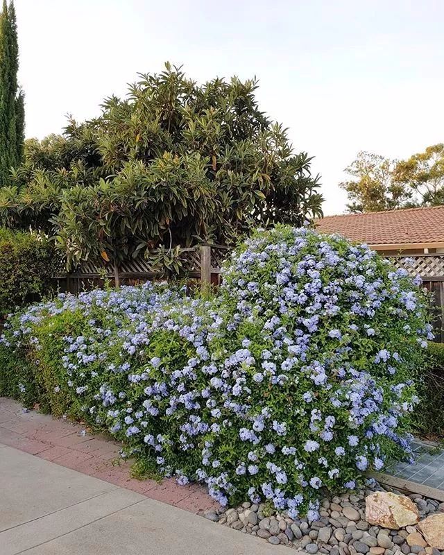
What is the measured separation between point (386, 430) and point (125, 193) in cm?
356

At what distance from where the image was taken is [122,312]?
4.42m

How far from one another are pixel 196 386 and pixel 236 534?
88 cm

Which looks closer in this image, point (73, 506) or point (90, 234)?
point (73, 506)

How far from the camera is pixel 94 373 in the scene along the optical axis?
3.74 meters

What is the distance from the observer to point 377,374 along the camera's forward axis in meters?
3.02

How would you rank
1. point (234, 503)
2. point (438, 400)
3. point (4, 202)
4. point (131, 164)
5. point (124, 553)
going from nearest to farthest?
point (124, 553) → point (234, 503) → point (438, 400) → point (131, 164) → point (4, 202)

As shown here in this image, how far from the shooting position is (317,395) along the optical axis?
2.67 meters

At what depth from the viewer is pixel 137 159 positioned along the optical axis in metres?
5.83

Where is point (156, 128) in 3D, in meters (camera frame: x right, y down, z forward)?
(-0.82, -1.86, 5.67)

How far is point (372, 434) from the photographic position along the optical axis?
274 cm

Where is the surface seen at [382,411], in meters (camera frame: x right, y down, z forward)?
(1.01, 0.84, 2.85)

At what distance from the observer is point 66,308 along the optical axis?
4832 mm

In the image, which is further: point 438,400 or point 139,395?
point 438,400

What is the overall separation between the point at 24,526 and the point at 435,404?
327 centimetres

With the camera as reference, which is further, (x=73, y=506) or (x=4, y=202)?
(x=4, y=202)

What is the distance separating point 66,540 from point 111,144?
4.65 meters

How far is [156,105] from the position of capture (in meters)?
5.90

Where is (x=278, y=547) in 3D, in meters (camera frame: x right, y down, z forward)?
(0.30, 1.41, 2.37)

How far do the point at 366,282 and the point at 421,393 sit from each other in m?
1.41

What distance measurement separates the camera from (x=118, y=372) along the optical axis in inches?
137

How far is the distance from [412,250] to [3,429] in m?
11.6

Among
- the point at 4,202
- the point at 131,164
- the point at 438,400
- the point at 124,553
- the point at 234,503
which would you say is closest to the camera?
the point at 124,553
